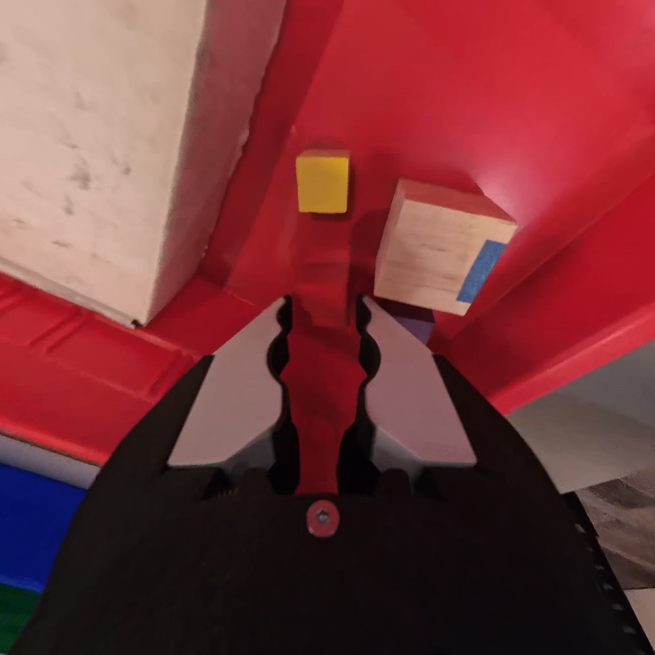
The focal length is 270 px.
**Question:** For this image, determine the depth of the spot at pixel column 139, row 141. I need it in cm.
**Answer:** It's roughly 8 centimetres from the lens.

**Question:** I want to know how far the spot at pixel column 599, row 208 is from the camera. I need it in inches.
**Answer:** Roughly 5 inches.

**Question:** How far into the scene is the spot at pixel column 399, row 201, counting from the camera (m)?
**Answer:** 0.10 metres from the camera.

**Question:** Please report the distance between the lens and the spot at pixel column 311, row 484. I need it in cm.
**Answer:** Its depth is about 13 centimetres.

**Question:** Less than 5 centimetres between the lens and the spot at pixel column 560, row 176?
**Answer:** Nope.

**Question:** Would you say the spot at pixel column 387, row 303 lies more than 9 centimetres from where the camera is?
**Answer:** Yep.

